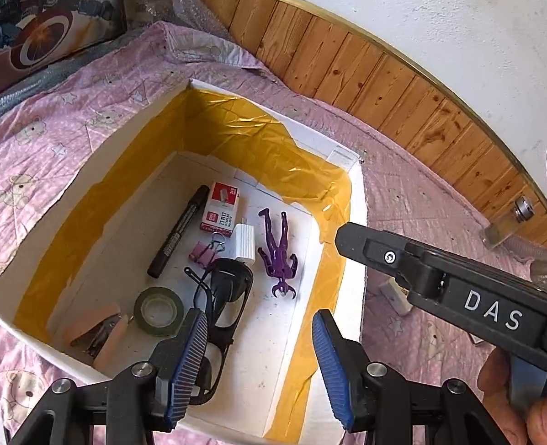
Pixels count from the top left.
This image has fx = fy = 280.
Query: How much further away from here is the point at (160, 66) than the point at (105, 304)?
(A) 5.2 in (B) 3.6 in (C) 11.1 in (D) 7.6 in
Result: C
Query: How far does the point at (476, 165) lie from the point of view of this shot?
(A) 24.2 in (B) 15.0 in
Result: A
Query: distance camera the point at (360, 206)
(A) 10.4 in (B) 5.2 in (C) 2.6 in (D) 20.7 in
Result: A
Query: How far back from the lens is the point at (438, 79)?
(A) 6.5 in (B) 11.6 in (C) 20.8 in
Result: C
Query: How far do you reckon the point at (304, 61) is from the point at (160, 66)?
(A) 4.8 in (B) 9.5 in (C) 6.8 in (D) 13.3 in
Result: D
